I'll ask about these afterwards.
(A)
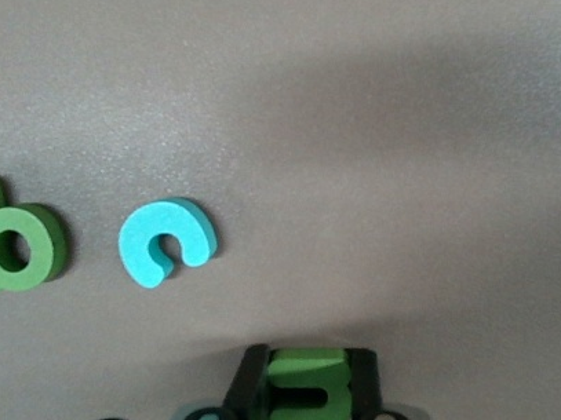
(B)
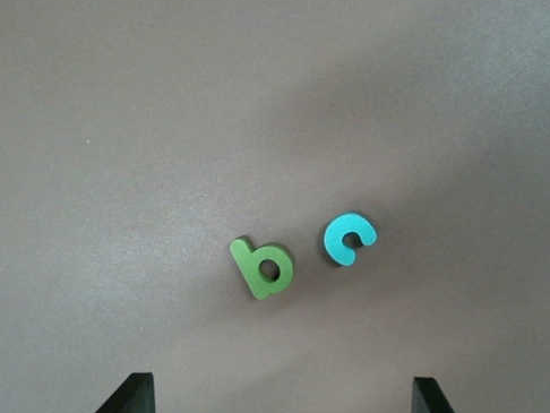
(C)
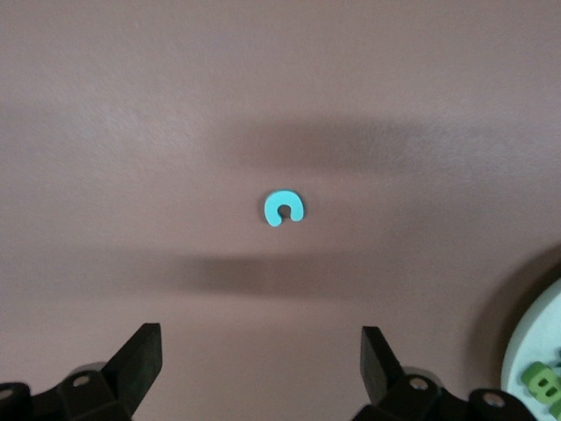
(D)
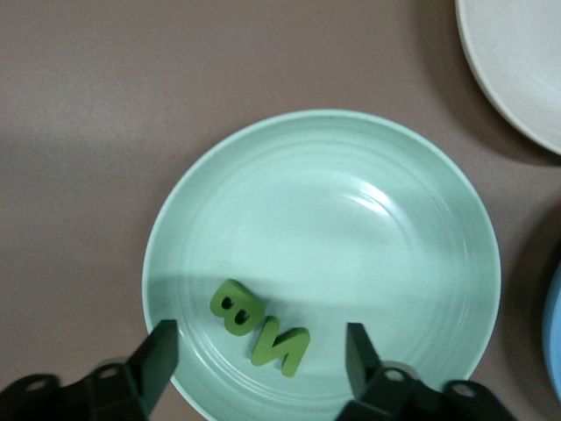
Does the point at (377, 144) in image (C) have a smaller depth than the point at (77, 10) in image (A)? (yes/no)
No.
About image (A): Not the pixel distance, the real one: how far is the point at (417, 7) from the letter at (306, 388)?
About 113 mm.
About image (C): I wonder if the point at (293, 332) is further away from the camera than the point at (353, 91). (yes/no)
Yes.
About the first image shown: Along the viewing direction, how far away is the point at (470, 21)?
About 139 mm.
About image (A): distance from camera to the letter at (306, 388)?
About 157 mm.
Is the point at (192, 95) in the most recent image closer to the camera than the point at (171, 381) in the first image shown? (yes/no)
No.
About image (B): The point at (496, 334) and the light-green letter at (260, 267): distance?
About 127 mm.
